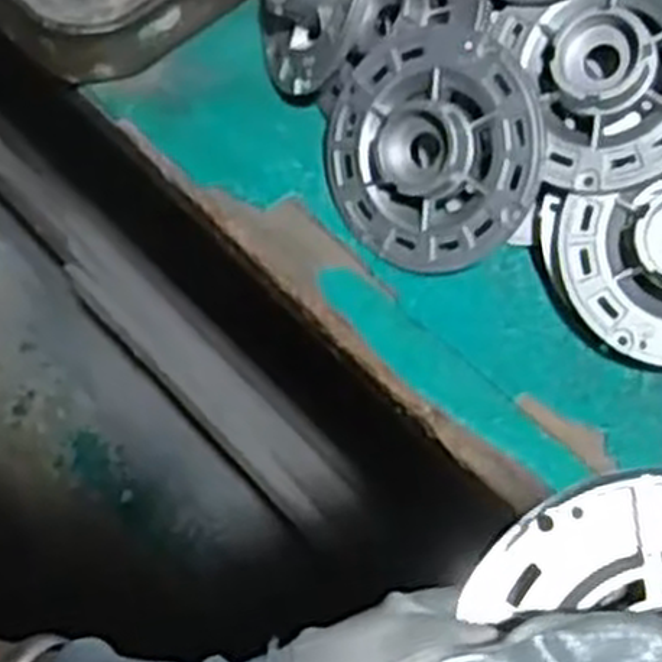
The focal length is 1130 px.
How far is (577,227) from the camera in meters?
0.516

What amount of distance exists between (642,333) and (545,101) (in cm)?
11.4

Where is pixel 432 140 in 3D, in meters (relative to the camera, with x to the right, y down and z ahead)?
(0.048, -0.089, 0.542)

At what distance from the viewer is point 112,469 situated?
49.43 inches

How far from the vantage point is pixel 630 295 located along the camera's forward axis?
1.666ft

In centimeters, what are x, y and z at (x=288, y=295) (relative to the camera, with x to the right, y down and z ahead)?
(-2.1, -1.7, 56.3)

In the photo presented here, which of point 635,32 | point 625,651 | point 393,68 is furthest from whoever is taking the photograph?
point 393,68

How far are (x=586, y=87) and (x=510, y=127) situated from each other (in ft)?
0.121

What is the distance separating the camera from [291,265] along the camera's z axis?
0.564 metres

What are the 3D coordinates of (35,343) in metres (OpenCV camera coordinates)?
(-0.334, 0.015, 1.300)

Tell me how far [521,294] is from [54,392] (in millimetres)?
834

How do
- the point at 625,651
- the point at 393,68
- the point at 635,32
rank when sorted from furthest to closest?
the point at 393,68 → the point at 635,32 → the point at 625,651

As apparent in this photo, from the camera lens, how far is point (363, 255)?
0.558m

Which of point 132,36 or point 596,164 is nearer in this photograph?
point 596,164

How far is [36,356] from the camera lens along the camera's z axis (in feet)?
4.243

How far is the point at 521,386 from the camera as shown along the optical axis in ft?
1.742

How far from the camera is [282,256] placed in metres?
0.566

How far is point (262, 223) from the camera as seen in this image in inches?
22.56

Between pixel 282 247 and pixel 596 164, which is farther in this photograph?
pixel 282 247

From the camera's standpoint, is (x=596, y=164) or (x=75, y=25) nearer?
(x=596, y=164)

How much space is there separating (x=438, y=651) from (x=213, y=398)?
32.16 inches

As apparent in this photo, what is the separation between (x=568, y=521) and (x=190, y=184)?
349mm

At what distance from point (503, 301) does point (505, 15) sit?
0.436 ft
